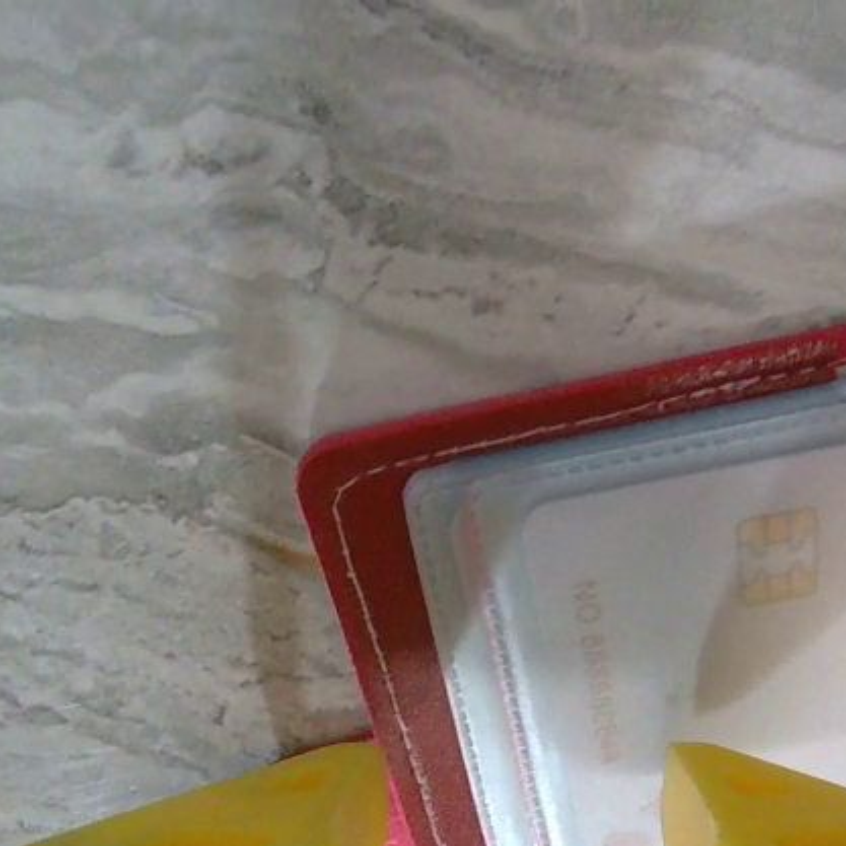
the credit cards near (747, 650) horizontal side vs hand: right
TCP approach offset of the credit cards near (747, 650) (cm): 0.7
